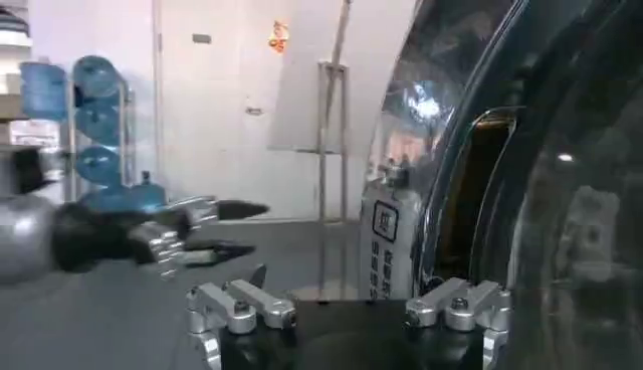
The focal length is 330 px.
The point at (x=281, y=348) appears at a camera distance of one hundred twenty-one millimetres.
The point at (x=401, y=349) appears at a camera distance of one hundred twenty-one millimetres.
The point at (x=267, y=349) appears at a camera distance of one hundred twenty-one millimetres.
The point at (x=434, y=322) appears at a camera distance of one hundred thirty-four millimetres.
